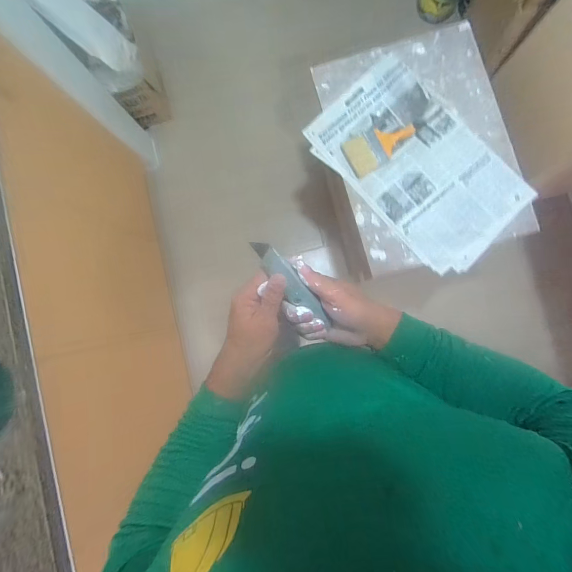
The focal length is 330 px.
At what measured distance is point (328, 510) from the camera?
0.782ft

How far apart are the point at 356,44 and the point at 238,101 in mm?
547

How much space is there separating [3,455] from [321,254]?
1.176 meters

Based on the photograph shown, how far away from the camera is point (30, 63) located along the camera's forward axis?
825 millimetres

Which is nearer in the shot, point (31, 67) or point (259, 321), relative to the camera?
point (259, 321)

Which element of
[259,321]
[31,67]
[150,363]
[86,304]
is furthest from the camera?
[150,363]

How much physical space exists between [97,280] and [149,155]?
0.633 meters

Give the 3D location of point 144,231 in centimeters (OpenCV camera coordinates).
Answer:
(-54.2, -21.1, 128.1)

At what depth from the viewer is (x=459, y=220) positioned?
2.751 ft

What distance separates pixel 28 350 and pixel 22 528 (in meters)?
0.288

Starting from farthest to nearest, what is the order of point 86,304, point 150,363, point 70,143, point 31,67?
point 150,363 → point 86,304 → point 70,143 → point 31,67

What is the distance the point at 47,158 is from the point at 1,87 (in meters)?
0.182

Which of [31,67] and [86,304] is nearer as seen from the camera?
[31,67]

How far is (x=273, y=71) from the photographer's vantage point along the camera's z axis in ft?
4.476

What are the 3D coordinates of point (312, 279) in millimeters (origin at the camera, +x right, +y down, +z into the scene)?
(31, -8, 388)

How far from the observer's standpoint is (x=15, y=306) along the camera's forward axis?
605mm

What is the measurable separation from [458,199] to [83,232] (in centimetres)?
111.6

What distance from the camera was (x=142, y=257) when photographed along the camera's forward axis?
4.176 feet

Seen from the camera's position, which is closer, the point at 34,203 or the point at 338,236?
the point at 34,203

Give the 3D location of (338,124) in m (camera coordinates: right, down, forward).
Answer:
(0.140, -0.429, 0.873)

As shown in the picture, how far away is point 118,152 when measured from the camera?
1.126 metres

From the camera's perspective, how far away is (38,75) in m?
0.846

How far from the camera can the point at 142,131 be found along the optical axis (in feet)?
4.547
